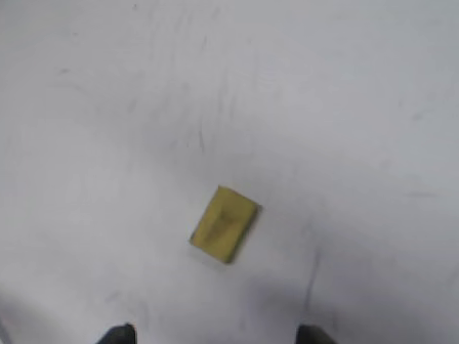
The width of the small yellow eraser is 22 millimeters.
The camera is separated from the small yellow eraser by 236 millimeters.
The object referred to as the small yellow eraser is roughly 31 millimeters long.
